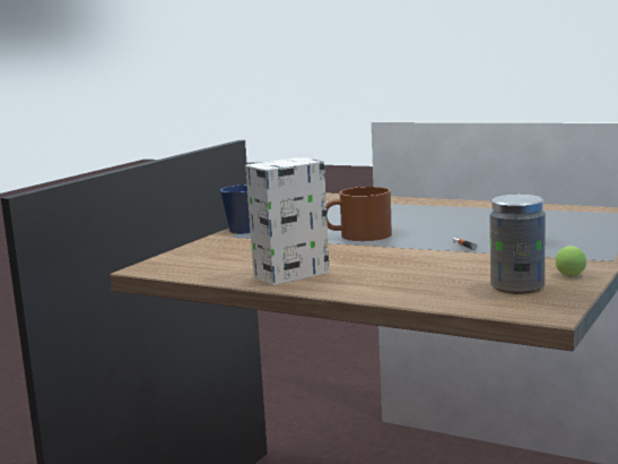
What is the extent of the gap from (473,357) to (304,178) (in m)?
1.10

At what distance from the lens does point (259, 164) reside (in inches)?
51.50

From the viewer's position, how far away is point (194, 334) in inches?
77.19

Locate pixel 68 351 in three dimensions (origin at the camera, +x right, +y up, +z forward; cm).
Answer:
(-44.4, -22.0, 162.3)

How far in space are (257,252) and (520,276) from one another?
389 mm

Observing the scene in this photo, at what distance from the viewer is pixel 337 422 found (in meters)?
2.42

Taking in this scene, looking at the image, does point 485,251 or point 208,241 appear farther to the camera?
point 208,241

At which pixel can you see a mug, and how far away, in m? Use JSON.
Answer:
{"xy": [363, 214], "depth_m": 1.521}

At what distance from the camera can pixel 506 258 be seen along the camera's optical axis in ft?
3.89

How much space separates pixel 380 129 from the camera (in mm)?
2224

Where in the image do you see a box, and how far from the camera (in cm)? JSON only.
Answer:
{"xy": [288, 220], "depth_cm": 129.3}

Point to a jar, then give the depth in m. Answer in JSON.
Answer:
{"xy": [518, 243], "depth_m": 1.175}

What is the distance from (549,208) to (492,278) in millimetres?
544

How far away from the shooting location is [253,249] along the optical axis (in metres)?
1.34

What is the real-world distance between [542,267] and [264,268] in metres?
0.40

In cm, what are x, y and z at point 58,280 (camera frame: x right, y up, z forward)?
(-45.3, -8.7, 158.9)

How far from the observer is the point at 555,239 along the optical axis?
4.835 ft

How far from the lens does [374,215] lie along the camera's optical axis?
59.93 inches

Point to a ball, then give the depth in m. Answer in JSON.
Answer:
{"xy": [571, 260], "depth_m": 1.242}

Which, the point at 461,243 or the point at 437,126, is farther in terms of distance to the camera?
the point at 437,126

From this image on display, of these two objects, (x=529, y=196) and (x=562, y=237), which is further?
(x=562, y=237)
